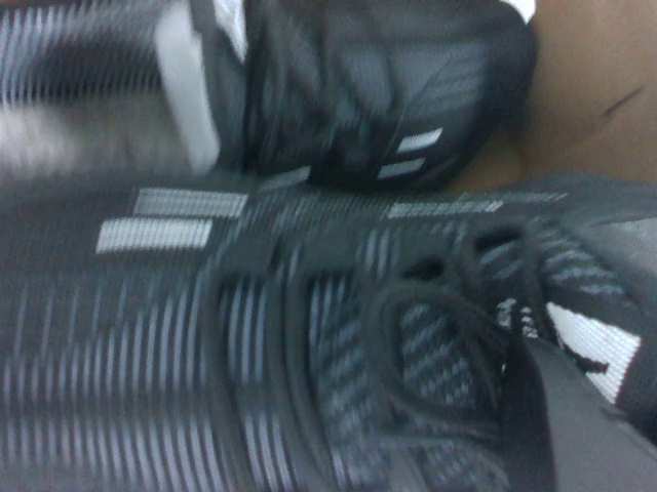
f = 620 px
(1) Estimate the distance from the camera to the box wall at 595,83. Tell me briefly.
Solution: Maybe 28.6 cm.
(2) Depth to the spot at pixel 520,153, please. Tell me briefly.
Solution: Around 33.4 cm.
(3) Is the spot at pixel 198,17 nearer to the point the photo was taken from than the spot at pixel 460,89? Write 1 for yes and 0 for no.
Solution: 1
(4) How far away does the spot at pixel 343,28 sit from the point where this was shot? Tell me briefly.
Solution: It's roughly 25.3 cm from the lens.
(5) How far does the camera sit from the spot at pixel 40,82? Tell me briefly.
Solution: Approximately 25.2 cm.
